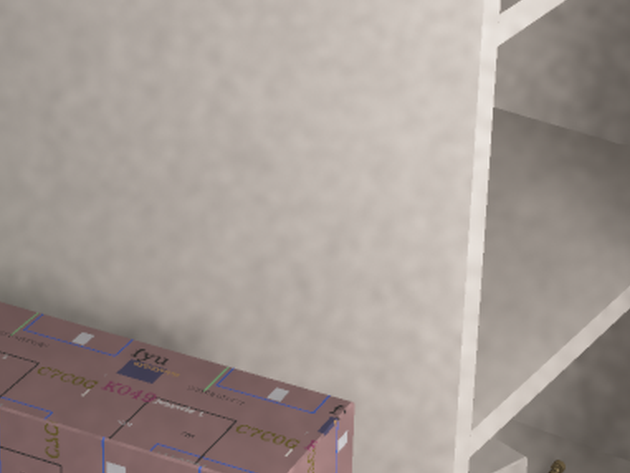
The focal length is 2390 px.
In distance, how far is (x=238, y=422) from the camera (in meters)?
0.78

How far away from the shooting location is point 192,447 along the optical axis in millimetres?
762

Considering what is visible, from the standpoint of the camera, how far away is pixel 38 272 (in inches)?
36.28

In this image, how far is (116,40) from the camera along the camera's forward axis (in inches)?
33.54

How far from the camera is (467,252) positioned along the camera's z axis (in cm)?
80.3

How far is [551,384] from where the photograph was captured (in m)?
1.13

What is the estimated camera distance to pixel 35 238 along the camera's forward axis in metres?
0.92
